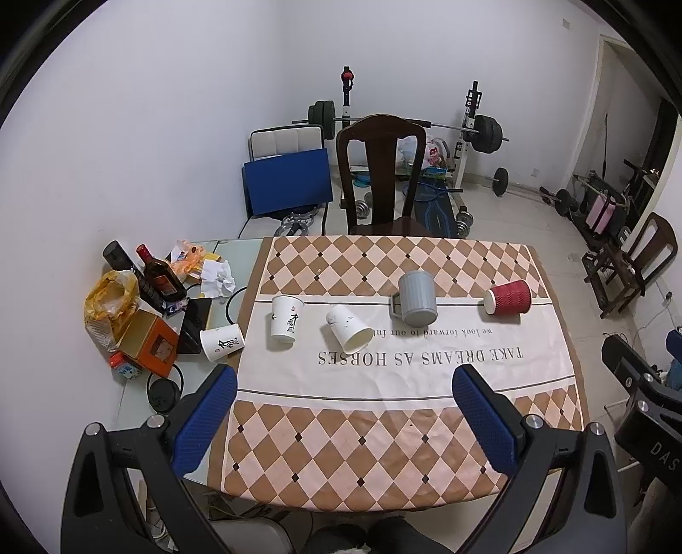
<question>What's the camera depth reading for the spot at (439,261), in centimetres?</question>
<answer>71.3</answer>
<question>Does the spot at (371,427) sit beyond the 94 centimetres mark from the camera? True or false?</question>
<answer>false</answer>
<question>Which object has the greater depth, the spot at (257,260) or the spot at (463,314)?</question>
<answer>spot at (257,260)</answer>
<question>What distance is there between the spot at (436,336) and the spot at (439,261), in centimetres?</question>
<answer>24.2</answer>
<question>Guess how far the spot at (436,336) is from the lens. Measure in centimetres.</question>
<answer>57.4</answer>
